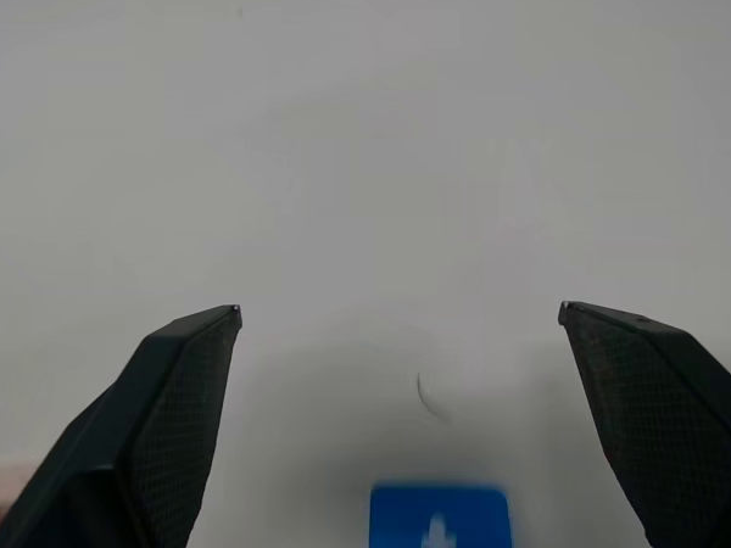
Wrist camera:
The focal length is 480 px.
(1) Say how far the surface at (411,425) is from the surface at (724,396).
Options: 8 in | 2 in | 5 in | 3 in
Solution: 3 in
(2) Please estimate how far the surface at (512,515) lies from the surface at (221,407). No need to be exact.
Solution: 3 in
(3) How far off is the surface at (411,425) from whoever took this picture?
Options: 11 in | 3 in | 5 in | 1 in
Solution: 5 in
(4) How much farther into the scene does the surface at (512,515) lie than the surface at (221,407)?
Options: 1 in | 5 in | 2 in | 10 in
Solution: 1 in
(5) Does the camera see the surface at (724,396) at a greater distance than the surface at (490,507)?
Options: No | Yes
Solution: No
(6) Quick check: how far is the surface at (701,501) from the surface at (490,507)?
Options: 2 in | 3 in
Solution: 2 in
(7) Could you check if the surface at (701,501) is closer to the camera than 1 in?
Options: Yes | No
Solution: No
